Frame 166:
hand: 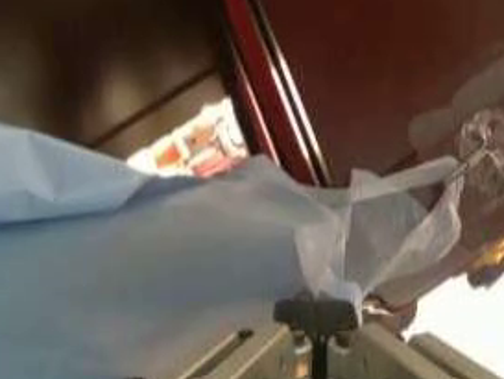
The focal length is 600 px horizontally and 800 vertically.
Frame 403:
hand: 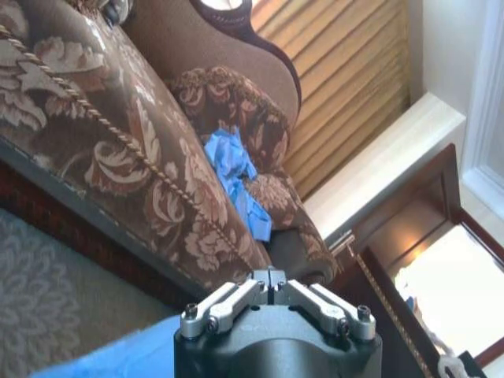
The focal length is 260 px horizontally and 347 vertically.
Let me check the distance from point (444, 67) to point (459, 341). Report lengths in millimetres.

1964 mm

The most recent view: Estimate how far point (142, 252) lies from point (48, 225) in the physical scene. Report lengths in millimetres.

271 mm

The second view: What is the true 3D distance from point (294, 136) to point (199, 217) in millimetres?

2280 mm

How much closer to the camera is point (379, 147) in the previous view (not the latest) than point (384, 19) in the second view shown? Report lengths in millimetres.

2303 mm

